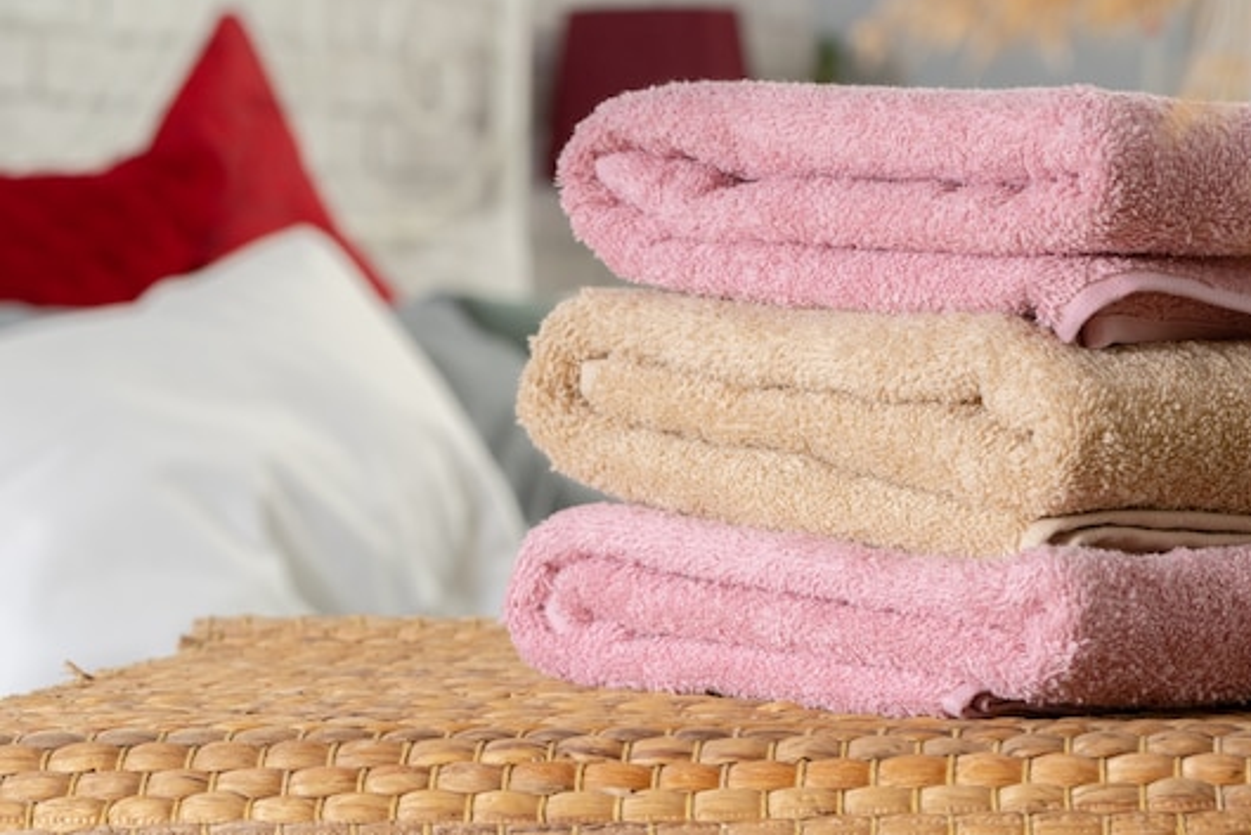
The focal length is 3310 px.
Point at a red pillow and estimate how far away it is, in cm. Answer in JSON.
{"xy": [247, 150], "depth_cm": 313.3}
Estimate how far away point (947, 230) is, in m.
1.746
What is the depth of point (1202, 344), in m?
1.742
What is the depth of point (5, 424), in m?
2.365
